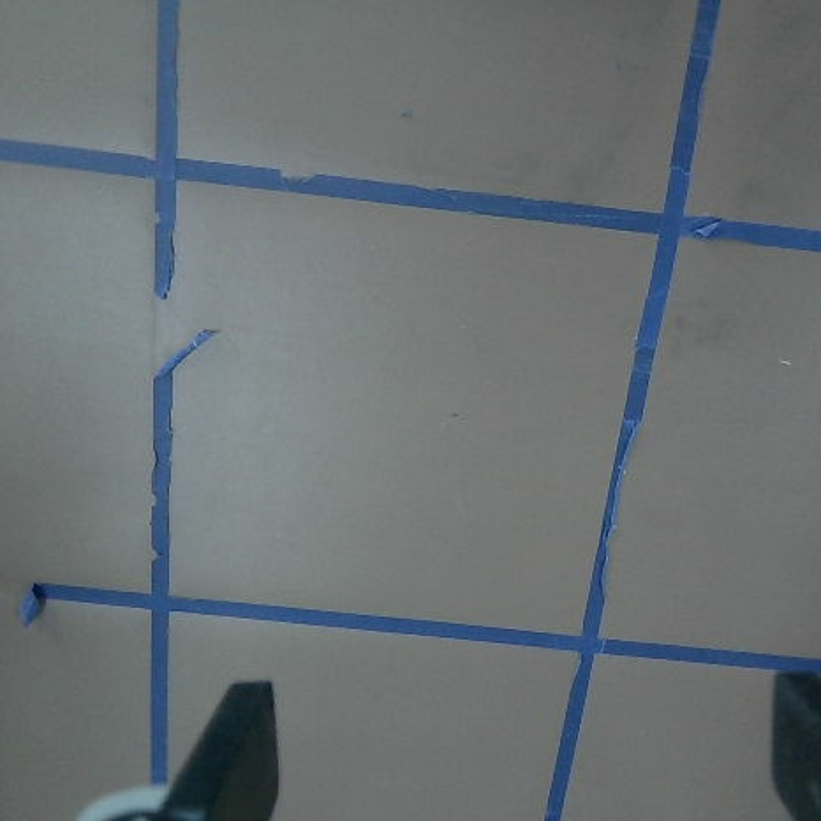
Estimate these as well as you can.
From the wrist camera view, is the blue tape grid seen at 166,170 on the gripper's left side?
[A] Yes
[B] No
=> [A]
What's the remaining forward stroke to the blue tape grid seen at 166,170?
[A] 240 mm
[B] 941 mm
[C] 475 mm
[D] 1864 mm
=> [A]
How far vertically does the blue tape grid seen at 166,170 sit from the gripper's forward line, in the gripper's own frame?
[A] up by 142 mm
[B] down by 142 mm
=> [A]
